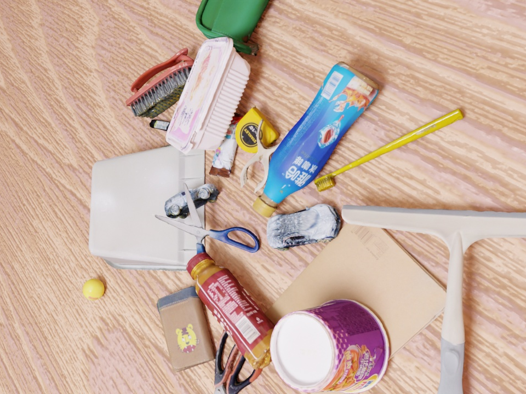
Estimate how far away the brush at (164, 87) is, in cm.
87.1
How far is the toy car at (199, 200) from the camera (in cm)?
78.4
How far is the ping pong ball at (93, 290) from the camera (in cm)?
94.3
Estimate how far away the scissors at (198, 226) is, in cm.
74.9
